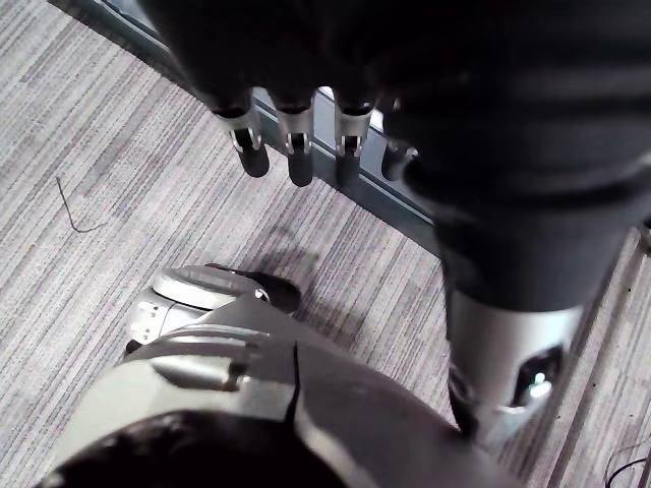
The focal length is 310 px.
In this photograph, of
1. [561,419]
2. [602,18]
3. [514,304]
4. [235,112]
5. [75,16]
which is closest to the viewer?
[602,18]

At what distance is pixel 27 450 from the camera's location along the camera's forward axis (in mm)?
474

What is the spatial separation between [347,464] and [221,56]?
0.364 feet

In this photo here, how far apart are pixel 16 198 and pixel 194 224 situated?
0.279 meters

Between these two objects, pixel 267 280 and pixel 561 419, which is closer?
pixel 267 280

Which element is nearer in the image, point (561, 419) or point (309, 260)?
point (309, 260)

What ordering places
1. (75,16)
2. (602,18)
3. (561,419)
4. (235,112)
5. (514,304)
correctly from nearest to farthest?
(602,18) → (514,304) → (235,112) → (75,16) → (561,419)

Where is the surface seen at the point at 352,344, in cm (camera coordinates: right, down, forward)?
(3.3, 17.2, 58.0)

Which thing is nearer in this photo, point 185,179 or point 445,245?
point 445,245

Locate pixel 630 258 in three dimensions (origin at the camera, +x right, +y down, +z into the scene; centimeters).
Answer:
(68.1, 1.4, 71.1)

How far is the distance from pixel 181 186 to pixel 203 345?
508 millimetres

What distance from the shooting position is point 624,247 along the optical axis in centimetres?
71.0

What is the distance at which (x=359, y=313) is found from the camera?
1.929 ft

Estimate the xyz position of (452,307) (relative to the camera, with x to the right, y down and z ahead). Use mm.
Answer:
(31, 15, 83)

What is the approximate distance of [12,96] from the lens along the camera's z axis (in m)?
0.514

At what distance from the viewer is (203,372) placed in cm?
11.4

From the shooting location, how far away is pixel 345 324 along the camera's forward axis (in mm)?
581

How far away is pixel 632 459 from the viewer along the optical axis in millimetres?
665

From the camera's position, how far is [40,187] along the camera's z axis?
51.1 cm

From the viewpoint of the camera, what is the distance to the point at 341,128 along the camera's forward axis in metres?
0.179

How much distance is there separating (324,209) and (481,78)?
0.551m

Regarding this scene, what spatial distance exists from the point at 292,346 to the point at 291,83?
0.098 meters
